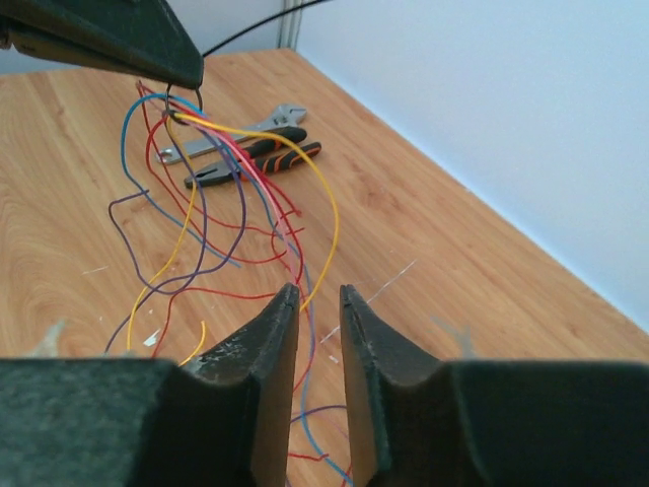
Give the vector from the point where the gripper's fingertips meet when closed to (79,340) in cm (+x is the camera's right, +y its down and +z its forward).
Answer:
(-19.3, 6.2, 17.3)

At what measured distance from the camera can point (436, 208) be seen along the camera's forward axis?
54.7cm

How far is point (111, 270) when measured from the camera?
0.372 meters

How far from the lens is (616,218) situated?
18.74 inches

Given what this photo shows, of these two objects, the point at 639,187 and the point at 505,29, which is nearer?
the point at 639,187

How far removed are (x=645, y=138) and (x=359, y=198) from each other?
326 millimetres

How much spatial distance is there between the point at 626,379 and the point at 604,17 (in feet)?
1.778

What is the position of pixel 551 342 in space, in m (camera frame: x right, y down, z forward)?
(0.251, 0.111, 0.428)

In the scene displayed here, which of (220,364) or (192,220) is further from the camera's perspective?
(192,220)

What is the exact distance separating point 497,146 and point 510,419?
602 mm

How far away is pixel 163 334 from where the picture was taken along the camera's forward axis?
1.119 ft

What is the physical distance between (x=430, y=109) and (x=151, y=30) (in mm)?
538

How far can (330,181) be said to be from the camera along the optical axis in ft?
1.764

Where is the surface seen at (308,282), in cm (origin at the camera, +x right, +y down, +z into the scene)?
(-1.3, 4.3, 41.2)

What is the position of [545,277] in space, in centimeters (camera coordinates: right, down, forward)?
(28.4, 4.6, 49.7)

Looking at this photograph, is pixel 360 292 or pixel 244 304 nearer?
pixel 244 304

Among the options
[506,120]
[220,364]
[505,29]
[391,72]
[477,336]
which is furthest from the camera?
[391,72]

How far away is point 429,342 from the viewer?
39.5cm

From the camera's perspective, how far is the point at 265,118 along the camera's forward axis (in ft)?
2.003

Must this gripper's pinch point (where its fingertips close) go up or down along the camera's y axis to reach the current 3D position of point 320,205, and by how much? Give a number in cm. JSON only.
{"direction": "up", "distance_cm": 6.5}

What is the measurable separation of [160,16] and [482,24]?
494 millimetres

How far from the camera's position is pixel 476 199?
1.911 feet

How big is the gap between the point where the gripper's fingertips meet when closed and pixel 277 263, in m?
0.276

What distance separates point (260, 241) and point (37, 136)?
1.013 ft

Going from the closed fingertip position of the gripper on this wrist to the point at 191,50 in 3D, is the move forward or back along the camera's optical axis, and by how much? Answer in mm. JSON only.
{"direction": "forward", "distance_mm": 28}

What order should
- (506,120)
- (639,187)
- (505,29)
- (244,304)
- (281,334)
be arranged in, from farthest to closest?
(506,120) > (505,29) > (639,187) > (244,304) > (281,334)

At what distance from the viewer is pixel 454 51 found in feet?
1.856
